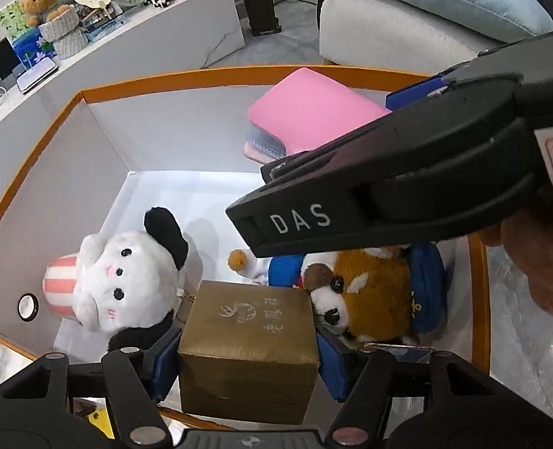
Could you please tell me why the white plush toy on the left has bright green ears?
Its ears are actually black, not green.

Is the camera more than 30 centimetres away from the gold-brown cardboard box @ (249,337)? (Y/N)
N.

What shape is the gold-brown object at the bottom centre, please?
It is box-shaped, with flat faces and a roughly square top.

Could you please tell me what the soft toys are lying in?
They are lying in a large pale bin with an orange-brown rim.

